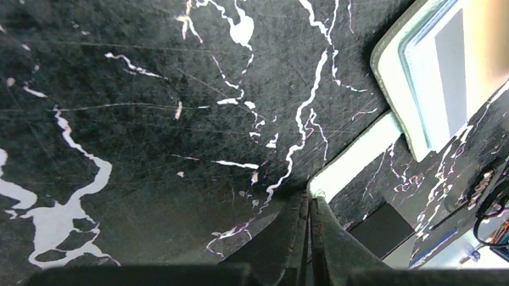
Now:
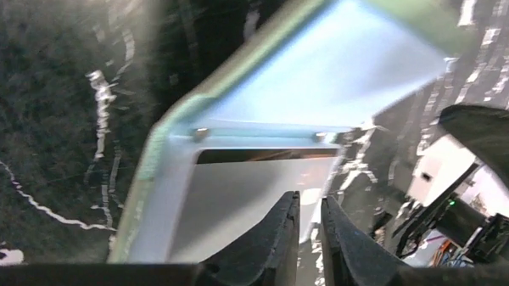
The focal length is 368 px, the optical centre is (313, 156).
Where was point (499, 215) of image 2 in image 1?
out of view
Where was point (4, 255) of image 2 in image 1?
[238, 22]
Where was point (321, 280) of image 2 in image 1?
[423, 216]
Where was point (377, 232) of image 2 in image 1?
[484, 176]
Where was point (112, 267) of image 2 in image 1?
on the gripper
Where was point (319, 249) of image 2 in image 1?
[440, 175]
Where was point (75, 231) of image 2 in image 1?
[303, 22]
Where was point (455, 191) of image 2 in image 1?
out of view
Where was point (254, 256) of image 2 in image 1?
on the gripper
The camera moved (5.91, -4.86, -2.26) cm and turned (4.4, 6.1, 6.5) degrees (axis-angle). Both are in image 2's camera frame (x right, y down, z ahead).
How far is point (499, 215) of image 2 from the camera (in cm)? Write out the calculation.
In image 1: out of view, so can't triangulate
Estimated depth ≈ 52.2 cm
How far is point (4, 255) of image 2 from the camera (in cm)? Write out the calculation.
In image 1: (238, 22)
Lens distortion: too large to triangulate
Estimated depth ≈ 10.2 cm
